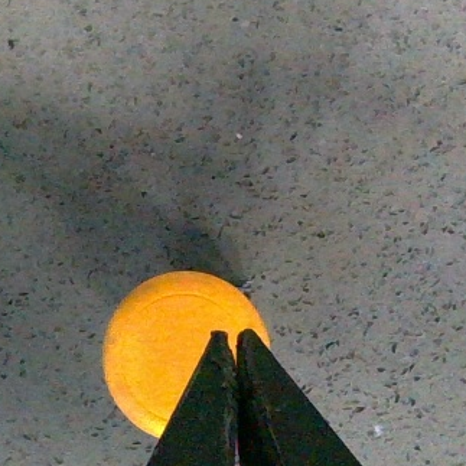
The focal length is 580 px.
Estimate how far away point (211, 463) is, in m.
0.068
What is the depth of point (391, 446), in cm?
18.4
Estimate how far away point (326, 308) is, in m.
0.192
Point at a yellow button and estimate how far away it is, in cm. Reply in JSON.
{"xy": [160, 328], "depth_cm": 12.4}
